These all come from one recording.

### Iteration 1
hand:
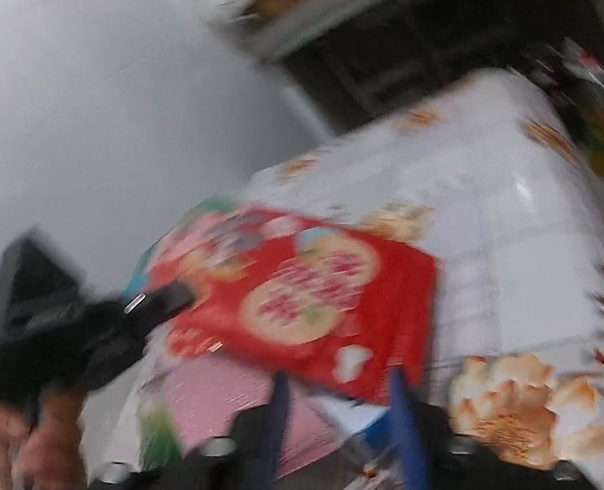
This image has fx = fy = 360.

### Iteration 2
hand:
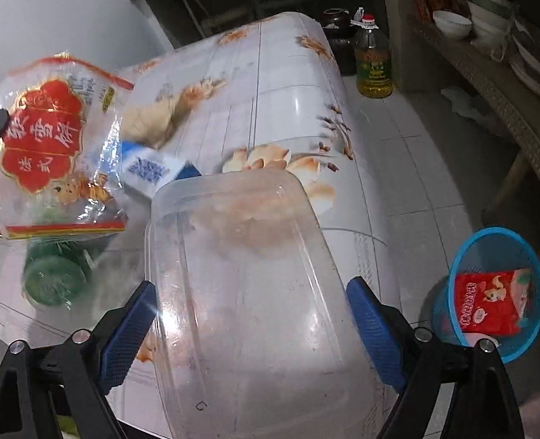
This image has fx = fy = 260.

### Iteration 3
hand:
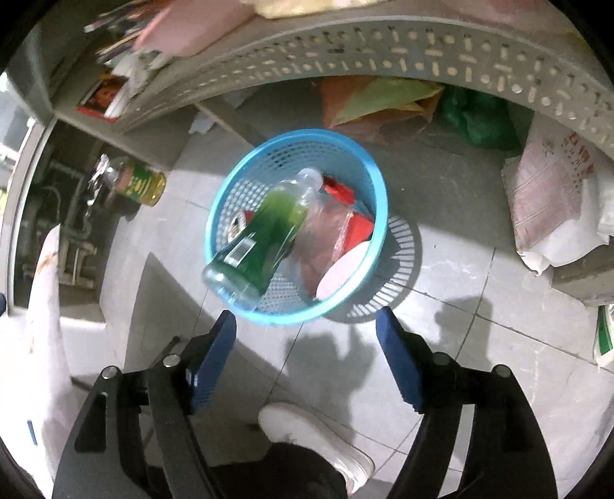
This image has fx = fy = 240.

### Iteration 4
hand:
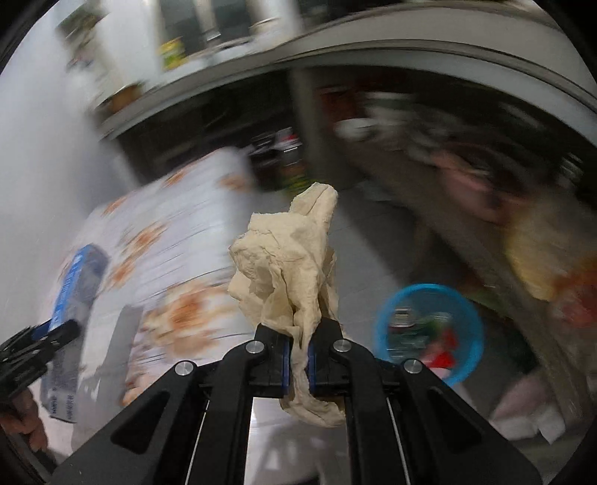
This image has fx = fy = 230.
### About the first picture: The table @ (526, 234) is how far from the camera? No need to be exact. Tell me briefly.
The camera is separated from the table @ (526, 234) by 9 inches.

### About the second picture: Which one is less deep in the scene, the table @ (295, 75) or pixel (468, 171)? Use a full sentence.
Between the table @ (295, 75) and pixel (468, 171), the one that comes first in depth is the table @ (295, 75).

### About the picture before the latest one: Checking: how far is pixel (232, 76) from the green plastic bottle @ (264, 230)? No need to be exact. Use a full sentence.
As the crow flies, pixel (232, 76) to the green plastic bottle @ (264, 230) is 8 inches.

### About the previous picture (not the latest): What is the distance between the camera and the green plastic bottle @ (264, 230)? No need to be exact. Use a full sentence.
The photo places the green plastic bottle @ (264, 230) at a depth of 10 inches.

